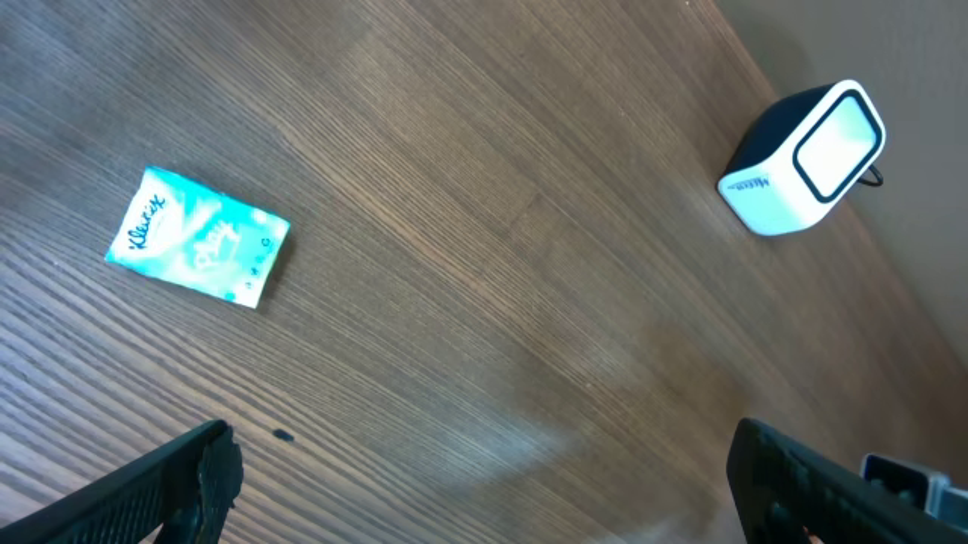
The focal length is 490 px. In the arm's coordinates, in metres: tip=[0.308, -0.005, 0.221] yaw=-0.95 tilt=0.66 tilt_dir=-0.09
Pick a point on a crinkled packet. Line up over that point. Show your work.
Crinkled packet: pixel (197, 241)
Where the gripper would land: (313, 333)
Offset right in the image ≈ -0.063 m
Offset up in the image ≈ 0.053 m
Image right, in the arm's axes = (cos(yaw), sin(yaw)) = (cos(-0.95), sin(-0.95)) = (0.582, -0.813)
Image up, in the arm's axes = (-sin(yaw), cos(yaw)) = (0.813, 0.582)
Move = offset right × image right + offset up × image up = -0.063 × (0.582, -0.813) + 0.053 × (0.813, 0.582) = (0.006, 0.082) m
Target = tip + move = (0.308, -0.005) + (0.006, 0.082) = (0.314, 0.077) m
Length of the move = √(0.006² + 0.082²) = 0.082 m
Lined up before moving (within 0.02 m)? 0.082 ≥ 0.02, so no
